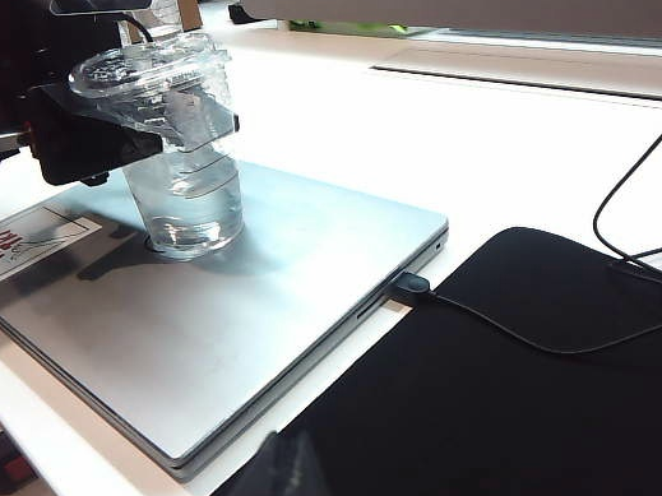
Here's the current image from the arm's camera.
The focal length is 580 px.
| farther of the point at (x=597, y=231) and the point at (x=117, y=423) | The point at (x=597, y=231). |
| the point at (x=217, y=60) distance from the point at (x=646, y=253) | 27.6 cm. |
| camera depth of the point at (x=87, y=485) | 27.1 cm. |
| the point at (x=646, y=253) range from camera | 34.4 cm. |
